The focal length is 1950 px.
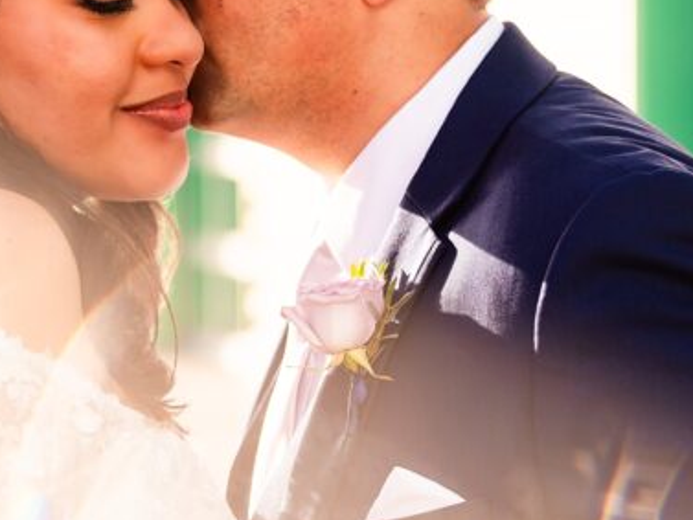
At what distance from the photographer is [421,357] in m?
2.51

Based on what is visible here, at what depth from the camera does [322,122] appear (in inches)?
120

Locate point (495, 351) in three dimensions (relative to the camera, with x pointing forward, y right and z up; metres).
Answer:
(2.43, 0.18, -0.11)

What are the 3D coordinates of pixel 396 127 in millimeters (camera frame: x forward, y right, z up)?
(2938, 74, 199)

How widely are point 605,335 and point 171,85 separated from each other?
0.98 m

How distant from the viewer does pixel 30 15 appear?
2758 mm

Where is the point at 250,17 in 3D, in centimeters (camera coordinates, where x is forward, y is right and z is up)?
(310, -15, 38)

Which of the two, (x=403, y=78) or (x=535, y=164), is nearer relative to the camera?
(x=535, y=164)

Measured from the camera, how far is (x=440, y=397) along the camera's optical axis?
8.15 ft

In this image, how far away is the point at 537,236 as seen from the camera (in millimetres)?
2405

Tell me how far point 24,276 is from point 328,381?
17.4 inches

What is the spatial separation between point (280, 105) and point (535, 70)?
486 millimetres

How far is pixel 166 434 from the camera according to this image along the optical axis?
2.38 m

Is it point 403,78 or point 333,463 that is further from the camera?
point 403,78

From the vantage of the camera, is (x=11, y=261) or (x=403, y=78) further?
(x=403, y=78)

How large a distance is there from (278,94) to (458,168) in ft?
1.72

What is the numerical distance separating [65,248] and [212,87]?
2.56ft

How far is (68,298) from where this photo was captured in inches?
96.6

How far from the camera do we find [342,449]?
8.27ft

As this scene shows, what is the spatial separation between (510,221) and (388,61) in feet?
2.08

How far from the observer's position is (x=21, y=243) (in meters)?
2.40
